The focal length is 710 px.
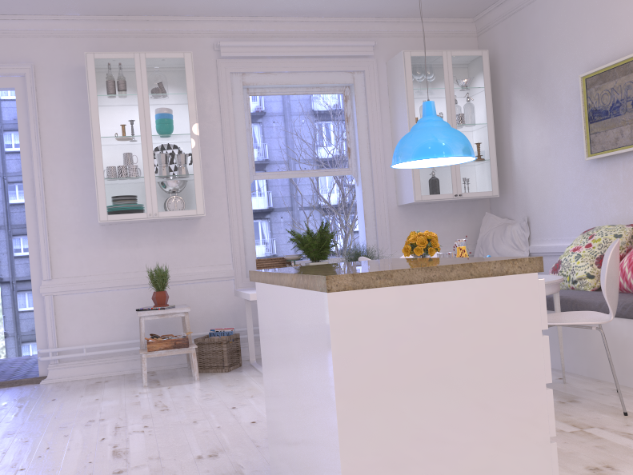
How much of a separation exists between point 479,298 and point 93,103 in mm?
4259

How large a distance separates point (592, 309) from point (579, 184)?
1568mm

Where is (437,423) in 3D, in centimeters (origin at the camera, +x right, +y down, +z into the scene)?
(33, 51, 195)

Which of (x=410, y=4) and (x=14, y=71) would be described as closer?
(x=14, y=71)

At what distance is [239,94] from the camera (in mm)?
6197

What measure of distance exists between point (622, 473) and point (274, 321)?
1.40m

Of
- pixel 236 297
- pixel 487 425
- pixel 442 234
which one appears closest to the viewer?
pixel 487 425

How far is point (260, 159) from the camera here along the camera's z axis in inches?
250

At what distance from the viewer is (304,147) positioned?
21.2ft

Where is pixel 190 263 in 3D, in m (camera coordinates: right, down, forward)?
(-1.07, 0.22, 6.00)

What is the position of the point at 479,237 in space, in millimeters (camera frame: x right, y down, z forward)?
(1498, 5, 6533)

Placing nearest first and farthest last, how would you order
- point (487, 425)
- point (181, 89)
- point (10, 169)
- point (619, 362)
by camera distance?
point (487, 425) < point (619, 362) < point (181, 89) < point (10, 169)

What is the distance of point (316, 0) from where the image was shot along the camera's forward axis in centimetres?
587

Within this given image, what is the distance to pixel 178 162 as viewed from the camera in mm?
5610

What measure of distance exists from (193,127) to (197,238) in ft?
3.14

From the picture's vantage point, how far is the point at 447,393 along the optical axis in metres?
1.96

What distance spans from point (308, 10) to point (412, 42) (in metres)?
1.09

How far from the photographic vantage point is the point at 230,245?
610 centimetres

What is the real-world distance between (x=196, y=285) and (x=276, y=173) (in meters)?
1.24

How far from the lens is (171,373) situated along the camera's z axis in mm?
5612

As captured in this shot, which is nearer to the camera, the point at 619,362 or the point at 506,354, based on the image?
the point at 506,354

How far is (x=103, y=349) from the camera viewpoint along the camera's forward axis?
5.79 m

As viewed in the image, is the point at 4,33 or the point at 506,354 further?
the point at 4,33
